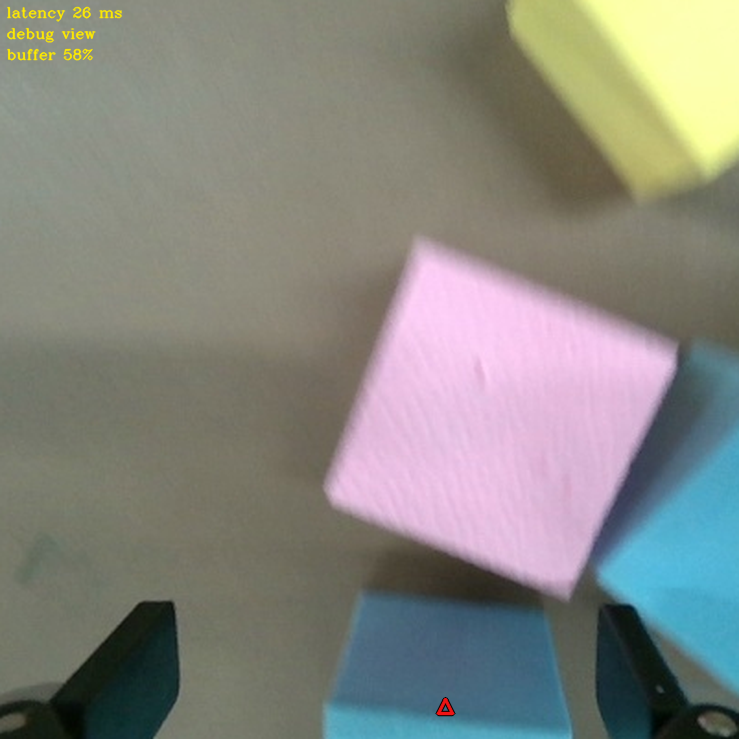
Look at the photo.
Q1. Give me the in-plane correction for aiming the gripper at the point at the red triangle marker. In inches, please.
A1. right by 0.5 inches, down by 0.9 inches

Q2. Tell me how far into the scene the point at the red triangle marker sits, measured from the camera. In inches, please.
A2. 7.0 inches

